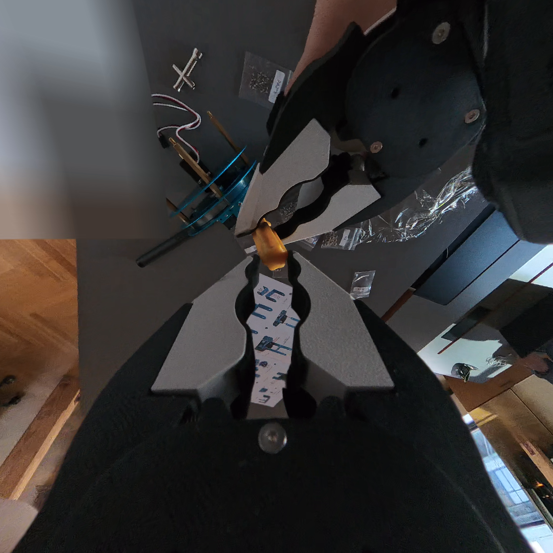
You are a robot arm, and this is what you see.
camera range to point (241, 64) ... 25.7 centimeters
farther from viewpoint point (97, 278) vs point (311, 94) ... point (97, 278)
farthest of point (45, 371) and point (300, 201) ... point (45, 371)
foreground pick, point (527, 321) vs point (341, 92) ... point (341, 92)
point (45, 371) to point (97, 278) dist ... 277.6 centimeters
